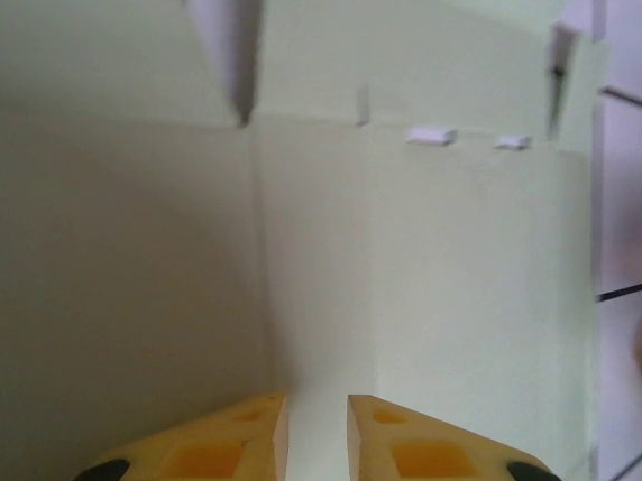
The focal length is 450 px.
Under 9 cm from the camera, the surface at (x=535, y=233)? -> no
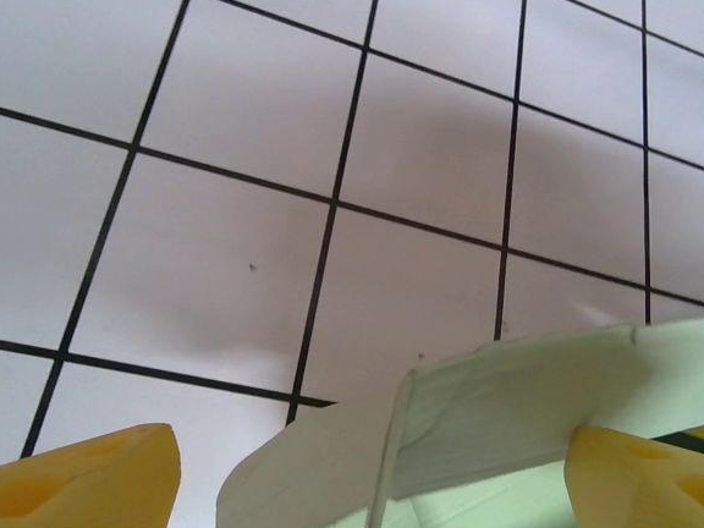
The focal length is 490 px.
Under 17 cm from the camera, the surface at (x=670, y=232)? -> no
